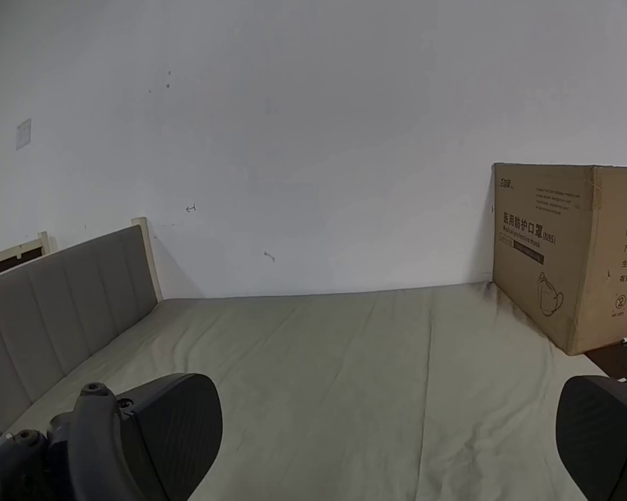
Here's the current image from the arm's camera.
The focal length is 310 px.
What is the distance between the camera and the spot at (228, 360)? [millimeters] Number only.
823

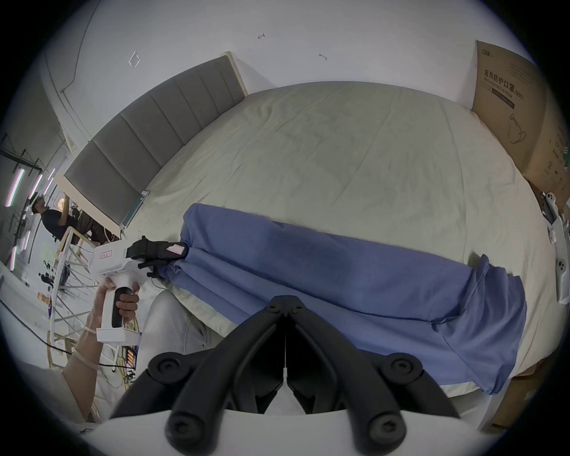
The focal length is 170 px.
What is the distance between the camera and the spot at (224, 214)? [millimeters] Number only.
298

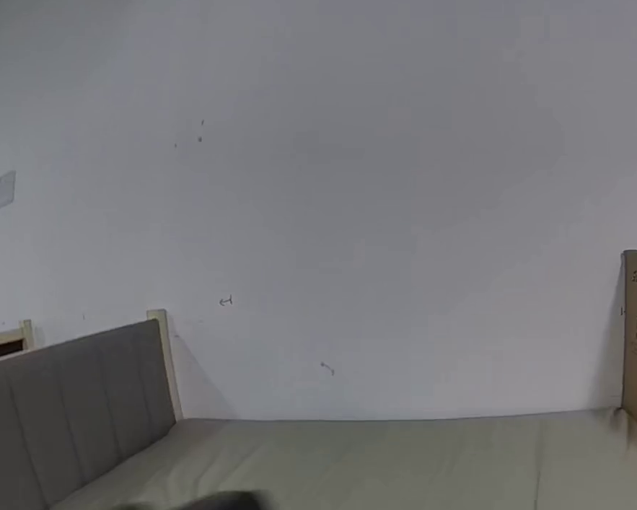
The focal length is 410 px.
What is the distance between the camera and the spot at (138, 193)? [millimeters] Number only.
1462

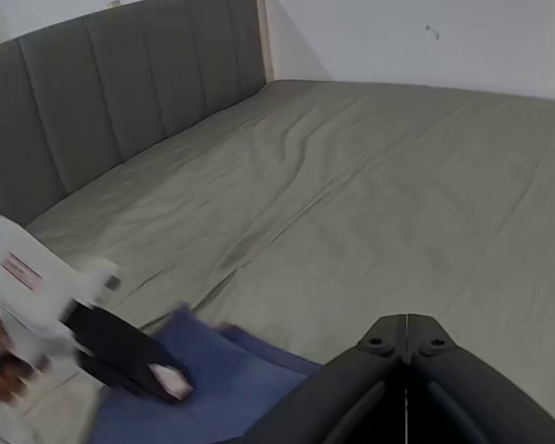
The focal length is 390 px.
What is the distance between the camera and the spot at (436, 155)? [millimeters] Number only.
683

